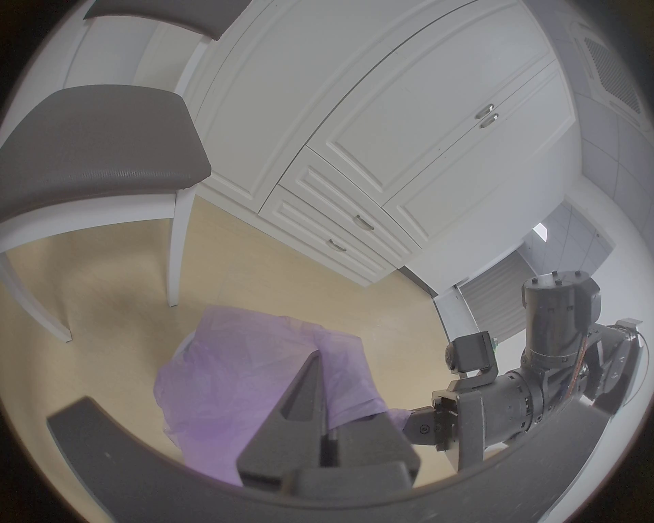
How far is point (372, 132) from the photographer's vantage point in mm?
511

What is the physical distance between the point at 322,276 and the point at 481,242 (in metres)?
1.879

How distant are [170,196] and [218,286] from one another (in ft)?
1.385

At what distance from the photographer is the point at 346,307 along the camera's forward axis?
0.915m

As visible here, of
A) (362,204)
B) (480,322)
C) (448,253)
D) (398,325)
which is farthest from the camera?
(480,322)

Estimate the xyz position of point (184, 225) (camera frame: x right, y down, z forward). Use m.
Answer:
(-0.224, -0.059, 0.228)

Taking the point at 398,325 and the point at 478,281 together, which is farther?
the point at 478,281

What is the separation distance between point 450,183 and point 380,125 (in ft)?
1.314

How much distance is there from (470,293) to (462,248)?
502.4 cm

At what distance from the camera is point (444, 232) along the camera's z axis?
816 mm

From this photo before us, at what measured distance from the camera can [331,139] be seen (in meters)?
0.532

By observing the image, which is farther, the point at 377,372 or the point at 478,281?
the point at 478,281

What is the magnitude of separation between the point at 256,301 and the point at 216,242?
0.280 m

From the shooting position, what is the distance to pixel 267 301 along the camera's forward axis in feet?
2.071

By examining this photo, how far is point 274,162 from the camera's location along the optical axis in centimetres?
58.2

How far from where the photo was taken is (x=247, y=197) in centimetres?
68.2

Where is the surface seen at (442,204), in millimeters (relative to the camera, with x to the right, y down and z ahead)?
(537, -269, 701)

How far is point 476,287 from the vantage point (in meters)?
4.926

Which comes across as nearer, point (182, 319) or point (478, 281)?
point (182, 319)

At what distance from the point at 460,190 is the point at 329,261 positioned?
744mm

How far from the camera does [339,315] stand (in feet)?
2.785

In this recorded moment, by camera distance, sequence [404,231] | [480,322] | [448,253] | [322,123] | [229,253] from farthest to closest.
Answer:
[480,322]
[448,253]
[404,231]
[229,253]
[322,123]

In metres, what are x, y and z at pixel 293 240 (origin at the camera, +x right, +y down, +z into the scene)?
(-0.167, -0.107, 0.865)
